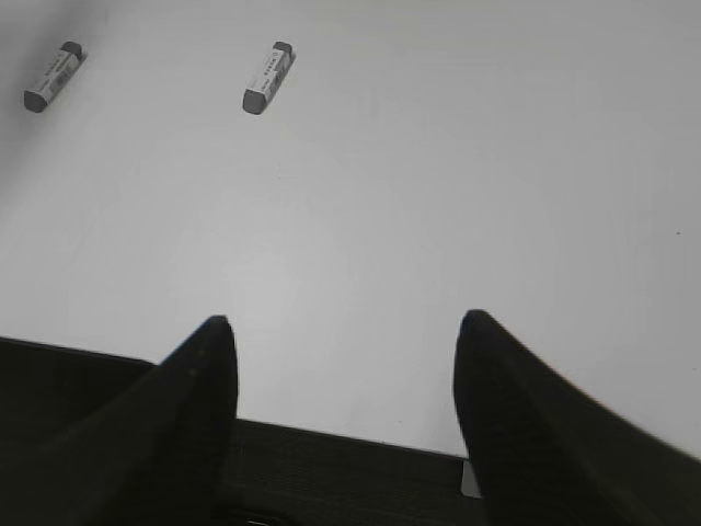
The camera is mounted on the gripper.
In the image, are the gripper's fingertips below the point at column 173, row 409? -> no
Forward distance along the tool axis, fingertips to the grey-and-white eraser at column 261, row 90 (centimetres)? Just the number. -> 31.7
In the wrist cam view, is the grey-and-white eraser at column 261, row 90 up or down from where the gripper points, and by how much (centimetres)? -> 1.0 up
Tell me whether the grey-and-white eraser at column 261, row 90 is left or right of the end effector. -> left
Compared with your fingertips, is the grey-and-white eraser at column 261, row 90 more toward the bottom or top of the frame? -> top
